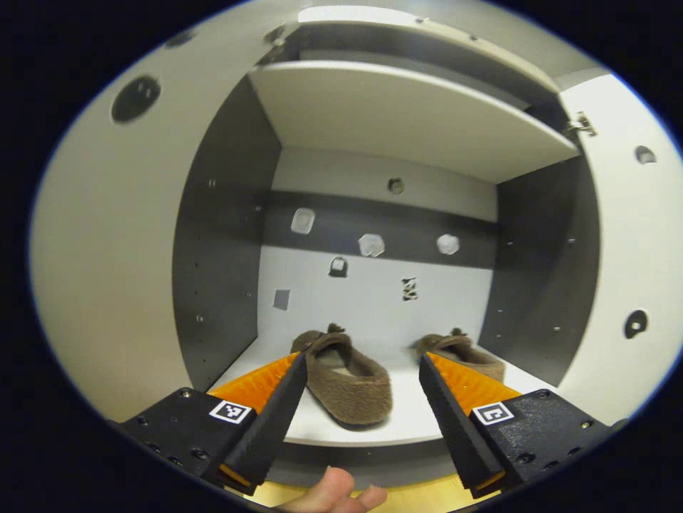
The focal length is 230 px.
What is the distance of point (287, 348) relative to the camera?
1.241 ft

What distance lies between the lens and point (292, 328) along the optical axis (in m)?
0.412

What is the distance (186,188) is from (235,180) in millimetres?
108

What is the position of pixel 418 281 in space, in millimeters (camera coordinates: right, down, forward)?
(143, 54, 403)

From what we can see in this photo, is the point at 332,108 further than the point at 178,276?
Yes

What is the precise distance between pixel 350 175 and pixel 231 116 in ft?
0.851

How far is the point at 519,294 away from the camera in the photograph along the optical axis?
30.6 cm

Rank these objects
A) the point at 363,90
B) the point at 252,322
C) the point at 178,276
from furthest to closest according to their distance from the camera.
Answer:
the point at 252,322 → the point at 363,90 → the point at 178,276

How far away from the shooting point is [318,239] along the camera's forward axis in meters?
0.401

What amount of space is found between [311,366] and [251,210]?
0.843 ft

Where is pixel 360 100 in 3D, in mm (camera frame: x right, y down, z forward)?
(18, -230, 228)

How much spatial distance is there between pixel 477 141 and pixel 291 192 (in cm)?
33.7

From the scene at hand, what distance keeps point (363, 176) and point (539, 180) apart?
0.329 m

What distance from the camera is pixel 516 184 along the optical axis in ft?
1.089

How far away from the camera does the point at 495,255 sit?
398mm

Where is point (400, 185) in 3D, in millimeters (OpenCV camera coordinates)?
(108, -150, 394)

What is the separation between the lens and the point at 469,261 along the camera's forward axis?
1.311 feet

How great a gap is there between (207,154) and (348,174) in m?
0.278

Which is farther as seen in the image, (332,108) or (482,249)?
(482,249)

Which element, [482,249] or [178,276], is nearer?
[178,276]

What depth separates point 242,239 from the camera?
0.304 metres

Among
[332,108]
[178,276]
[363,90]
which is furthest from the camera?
[332,108]

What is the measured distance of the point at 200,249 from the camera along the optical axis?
19.0 cm
